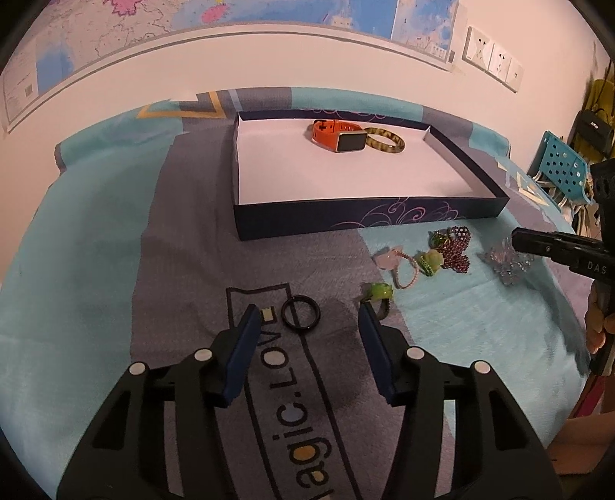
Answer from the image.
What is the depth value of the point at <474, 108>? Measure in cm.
I'd estimate 38.0 centimeters.
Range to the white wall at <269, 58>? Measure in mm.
It's about 263 millimeters away.
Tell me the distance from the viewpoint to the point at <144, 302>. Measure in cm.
The depth is 12.0 centimeters.
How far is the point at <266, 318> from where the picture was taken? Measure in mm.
Roughly 128 millimeters.
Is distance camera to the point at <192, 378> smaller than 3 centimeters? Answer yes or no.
No
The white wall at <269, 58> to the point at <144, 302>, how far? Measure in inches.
Roughly 13.8 inches.
